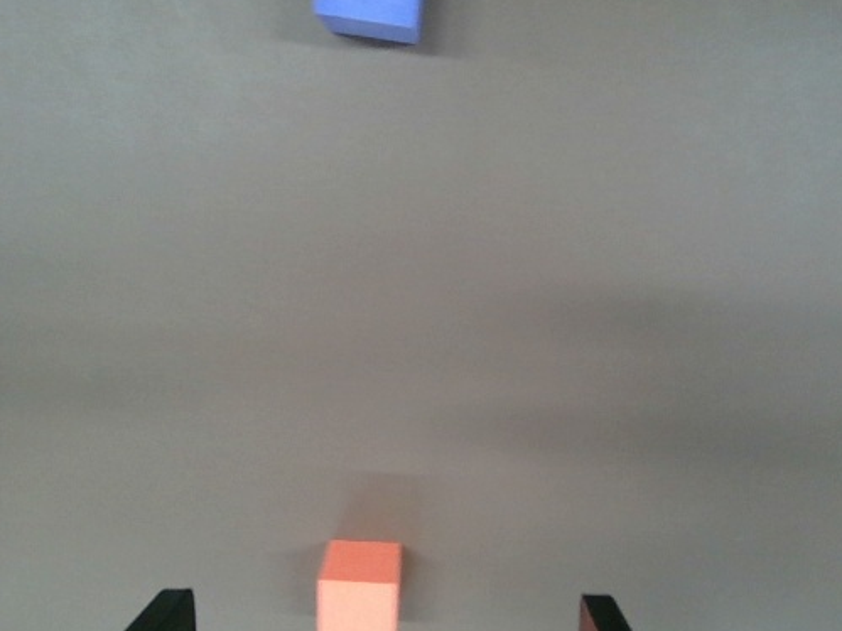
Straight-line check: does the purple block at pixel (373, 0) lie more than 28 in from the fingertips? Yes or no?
no
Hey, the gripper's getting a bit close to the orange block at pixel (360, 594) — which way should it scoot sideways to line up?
left
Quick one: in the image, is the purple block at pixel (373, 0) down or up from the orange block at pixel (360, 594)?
up
